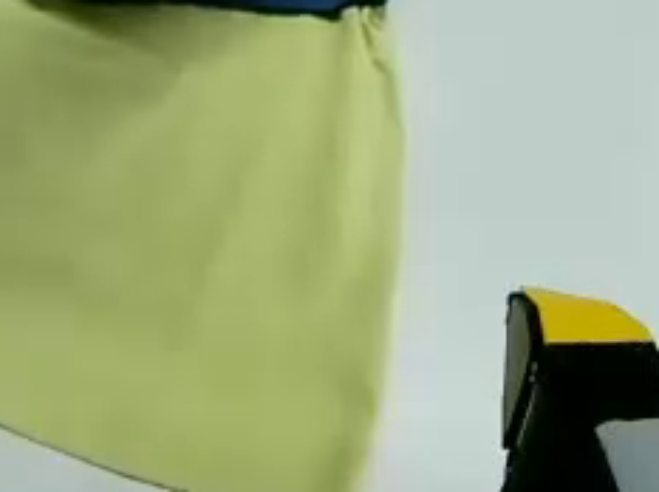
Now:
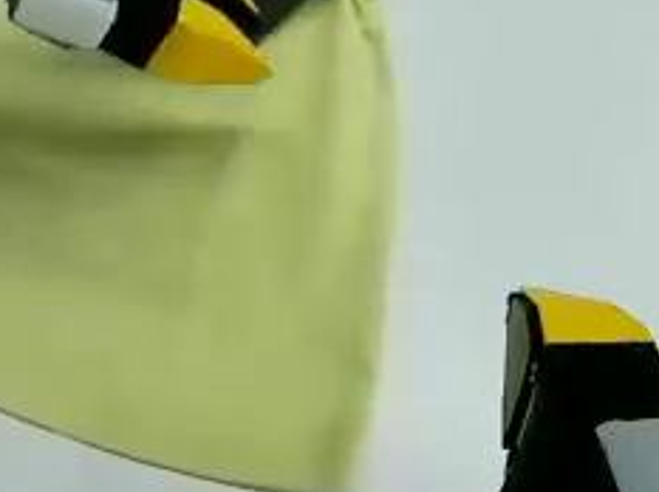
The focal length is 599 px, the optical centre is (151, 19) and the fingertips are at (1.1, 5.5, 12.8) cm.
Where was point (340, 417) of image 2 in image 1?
[343, 443]
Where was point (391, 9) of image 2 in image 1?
[401, 37]
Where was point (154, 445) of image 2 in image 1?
[156, 465]
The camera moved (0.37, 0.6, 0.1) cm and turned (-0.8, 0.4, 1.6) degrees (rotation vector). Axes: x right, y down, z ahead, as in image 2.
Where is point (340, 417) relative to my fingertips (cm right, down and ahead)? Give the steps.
Same point in image 1: (343, 443)
Lens distortion: too large to triangulate
Depth: about 14.8 cm
Right of the camera: about 5.8 cm
Down from the camera: about 12.3 cm
Offset = (right, down, depth) - fingertips = (5.8, 12.3, 14.8) - (1.1, 5.5, 12.8) = (4.7, 6.8, 2.0) cm
Would closing now pinch that exact spot? no
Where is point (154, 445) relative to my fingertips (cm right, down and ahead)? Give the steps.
Same point in image 1: (156, 465)
Lens distortion: too large to triangulate
Depth: about 15.0 cm
Right of the camera: about 0.1 cm
Down from the camera: about 13.1 cm
Offset = (right, down, depth) - fingertips = (0.1, 13.1, 15.0) - (1.1, 5.5, 12.8) = (-1.0, 7.6, 2.2) cm
Would closing now pinch that exact spot? no
